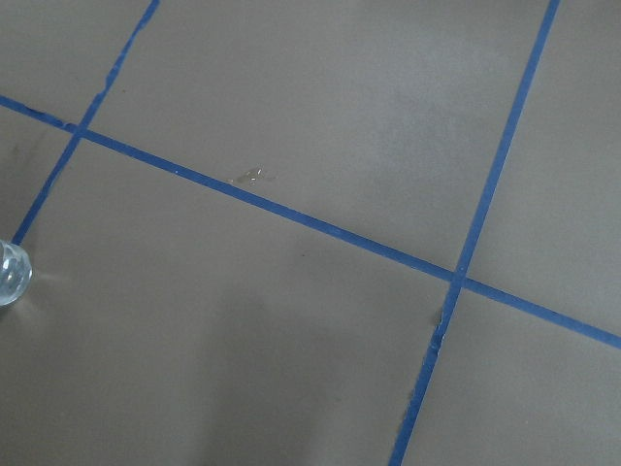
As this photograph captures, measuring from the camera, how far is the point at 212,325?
0.407m

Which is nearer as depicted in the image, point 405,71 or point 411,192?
point 411,192

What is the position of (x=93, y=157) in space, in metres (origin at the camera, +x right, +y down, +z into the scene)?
(-0.219, -0.074, 0.450)

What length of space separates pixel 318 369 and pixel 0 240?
31.6cm

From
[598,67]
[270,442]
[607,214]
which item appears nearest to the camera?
[270,442]

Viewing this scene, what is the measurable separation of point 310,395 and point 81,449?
0.203 meters

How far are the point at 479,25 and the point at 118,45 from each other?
1.263 feet

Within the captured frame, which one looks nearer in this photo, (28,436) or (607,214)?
(28,436)

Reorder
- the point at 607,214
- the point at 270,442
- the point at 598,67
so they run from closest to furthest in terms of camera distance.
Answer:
the point at 270,442 → the point at 607,214 → the point at 598,67

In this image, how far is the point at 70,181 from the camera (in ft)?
1.460

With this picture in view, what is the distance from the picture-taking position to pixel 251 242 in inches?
16.73

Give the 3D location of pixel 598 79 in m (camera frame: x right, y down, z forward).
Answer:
(0.292, -0.155, 0.455)

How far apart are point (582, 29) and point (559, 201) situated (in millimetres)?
195

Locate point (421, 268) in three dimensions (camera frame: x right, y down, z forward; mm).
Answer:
(101, 34, 414)

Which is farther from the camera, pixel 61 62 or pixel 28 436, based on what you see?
pixel 61 62

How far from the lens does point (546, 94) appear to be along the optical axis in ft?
1.484

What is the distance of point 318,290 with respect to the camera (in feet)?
1.352

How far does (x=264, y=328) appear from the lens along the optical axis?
40.5 centimetres

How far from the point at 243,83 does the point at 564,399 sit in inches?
16.63

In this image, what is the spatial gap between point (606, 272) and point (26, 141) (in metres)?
0.577

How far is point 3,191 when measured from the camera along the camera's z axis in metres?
0.444

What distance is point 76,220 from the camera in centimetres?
43.5

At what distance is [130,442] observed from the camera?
0.386m
